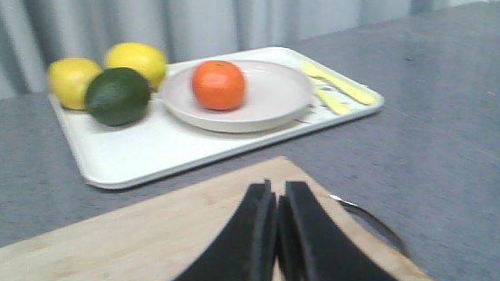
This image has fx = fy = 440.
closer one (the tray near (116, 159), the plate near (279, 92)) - The tray.
